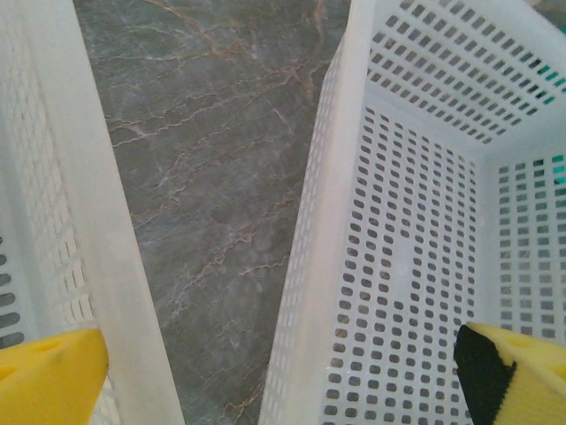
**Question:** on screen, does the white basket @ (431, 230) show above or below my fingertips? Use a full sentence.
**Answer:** The white basket @ (431, 230) appears above the fingertips in the picture.

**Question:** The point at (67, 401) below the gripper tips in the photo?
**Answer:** Yes.

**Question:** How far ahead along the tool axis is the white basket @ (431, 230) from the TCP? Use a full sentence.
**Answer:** In the pointing direction, the distance still to close between the jaws and the white basket @ (431, 230) is 18.2 cm.

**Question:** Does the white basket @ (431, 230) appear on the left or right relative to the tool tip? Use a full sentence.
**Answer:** Aligning the TCP with the white basket @ (431, 230) requires a shift to the right.

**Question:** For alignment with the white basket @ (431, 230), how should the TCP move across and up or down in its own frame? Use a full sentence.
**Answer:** The sideways and vertical offset from the gripper's axis to the white basket @ (431, 230) is 12.1 cm right and 6.4 cm down.

